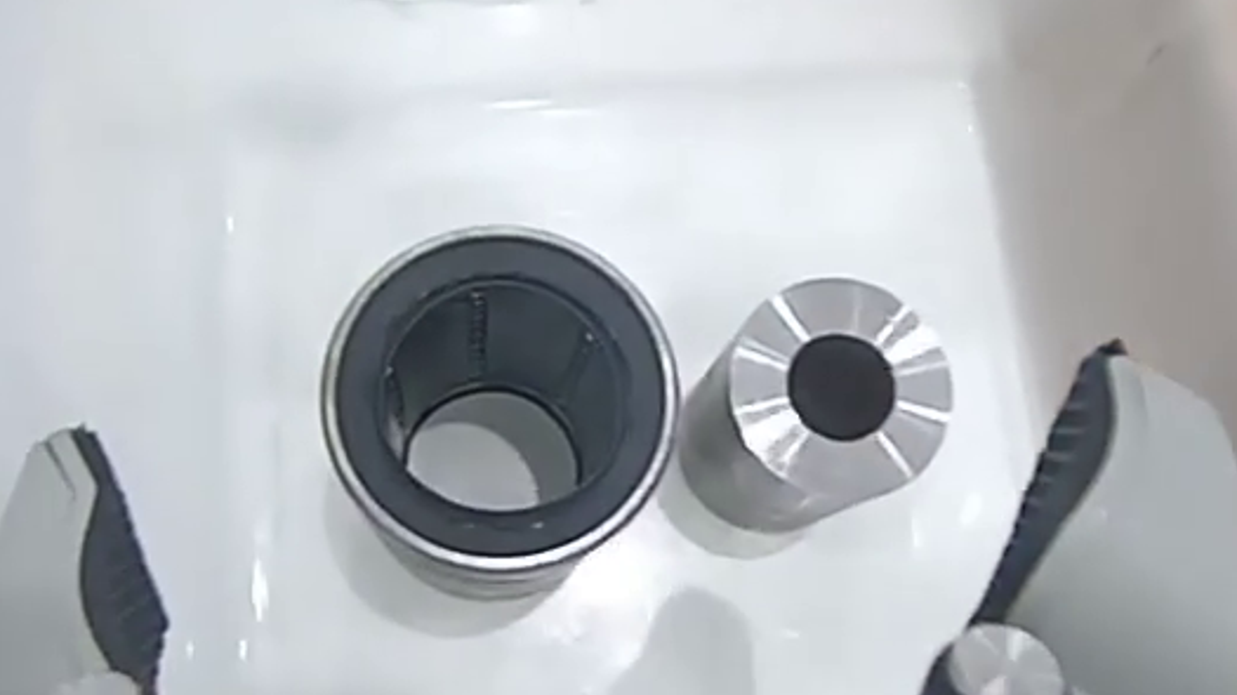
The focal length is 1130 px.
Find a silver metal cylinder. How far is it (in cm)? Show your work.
Pixel: (823, 404)
Edge pixels: (736, 335), (892, 492)
Apparent size = sqrt((892 - 736)**2 + (492 - 335)**2) = 221 px
Real size ~ 3.6 cm
Distance from the camera = focal length * real size / apparent size = 1130 * 3.6 / 221 = 18.4 cm
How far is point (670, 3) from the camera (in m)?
0.218
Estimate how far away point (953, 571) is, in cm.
22.9
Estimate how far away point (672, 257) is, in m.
0.239
